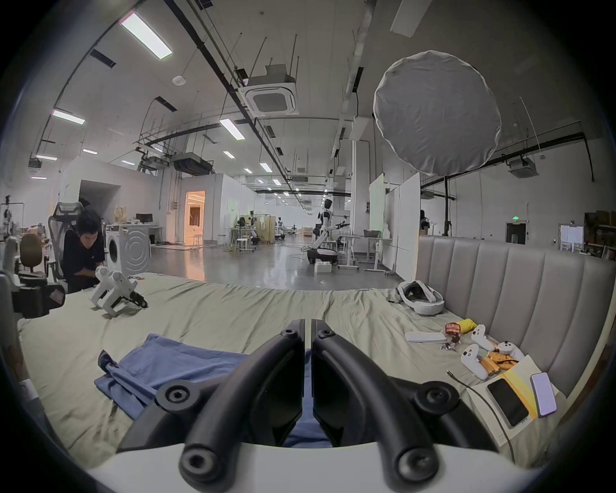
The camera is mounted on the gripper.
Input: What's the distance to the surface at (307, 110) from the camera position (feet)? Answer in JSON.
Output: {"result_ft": 16}
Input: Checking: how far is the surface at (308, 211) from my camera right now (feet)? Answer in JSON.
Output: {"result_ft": 23}
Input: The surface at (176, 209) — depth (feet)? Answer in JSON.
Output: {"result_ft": 20}
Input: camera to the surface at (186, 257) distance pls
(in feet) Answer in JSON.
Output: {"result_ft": 14}
